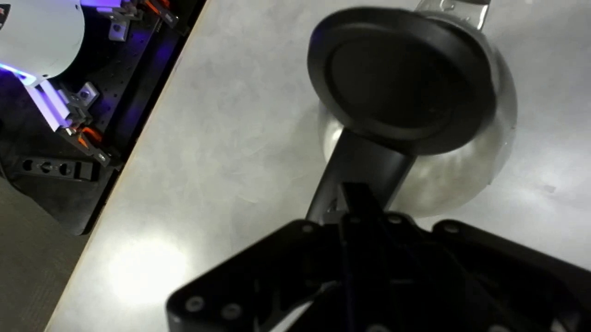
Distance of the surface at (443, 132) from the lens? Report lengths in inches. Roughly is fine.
6
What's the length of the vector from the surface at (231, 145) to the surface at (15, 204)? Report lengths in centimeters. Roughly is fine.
172
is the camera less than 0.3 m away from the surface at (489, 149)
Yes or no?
yes
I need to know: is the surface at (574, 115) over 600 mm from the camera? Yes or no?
no
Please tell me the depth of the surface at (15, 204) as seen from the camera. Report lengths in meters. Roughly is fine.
1.62
